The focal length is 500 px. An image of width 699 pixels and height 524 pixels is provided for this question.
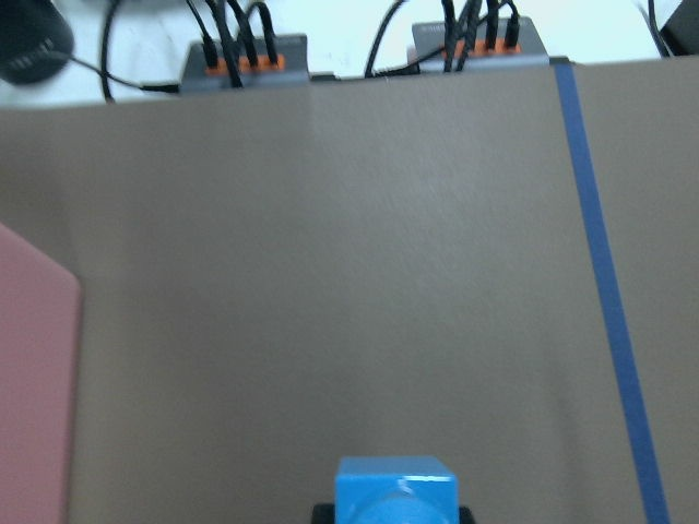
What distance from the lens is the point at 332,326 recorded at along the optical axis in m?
0.209

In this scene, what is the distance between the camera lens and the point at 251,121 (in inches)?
9.28

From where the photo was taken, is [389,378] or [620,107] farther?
[620,107]

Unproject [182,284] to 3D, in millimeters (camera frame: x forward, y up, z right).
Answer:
(215, -10, -71)

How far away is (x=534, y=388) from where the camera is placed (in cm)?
20.7

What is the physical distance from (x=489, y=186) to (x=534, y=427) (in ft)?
0.343

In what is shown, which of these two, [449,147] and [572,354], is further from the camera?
[449,147]

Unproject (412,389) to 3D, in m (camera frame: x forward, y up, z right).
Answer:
(0.204, -0.052, 0.025)

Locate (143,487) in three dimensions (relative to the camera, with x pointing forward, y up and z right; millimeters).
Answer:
(195, -88, -80)

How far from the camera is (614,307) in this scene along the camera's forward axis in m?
0.217

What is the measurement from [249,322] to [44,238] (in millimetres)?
98

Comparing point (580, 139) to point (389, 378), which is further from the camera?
point (580, 139)

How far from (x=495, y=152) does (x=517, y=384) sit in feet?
0.342

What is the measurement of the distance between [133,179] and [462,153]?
15.0 centimetres

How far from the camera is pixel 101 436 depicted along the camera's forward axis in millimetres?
200

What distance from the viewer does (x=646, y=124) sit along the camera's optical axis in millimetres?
237

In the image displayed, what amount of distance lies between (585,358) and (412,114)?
133 mm

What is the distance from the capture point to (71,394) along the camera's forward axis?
0.202 m

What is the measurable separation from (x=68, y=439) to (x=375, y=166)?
17.0cm

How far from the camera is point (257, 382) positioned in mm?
205

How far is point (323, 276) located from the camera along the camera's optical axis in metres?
0.214
